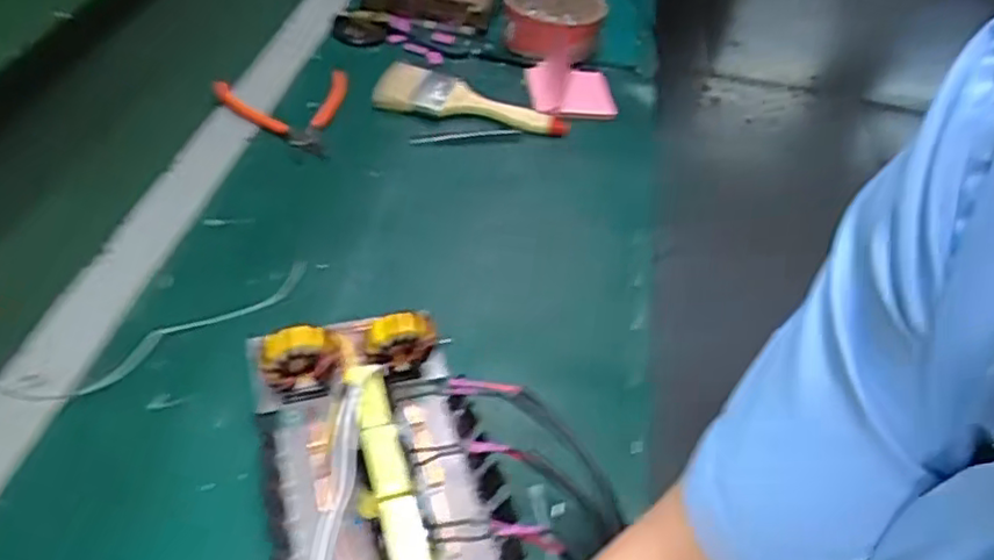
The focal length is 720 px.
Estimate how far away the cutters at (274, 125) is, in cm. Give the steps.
Opposite edges: (212, 90), (348, 90)
Physical size ≈ 13.7 cm
Size in the image = 348 - 212 = 136 px
Distance = focal length * physical size / size in the image = 720 * 13.7 / 136 = 72.5 cm
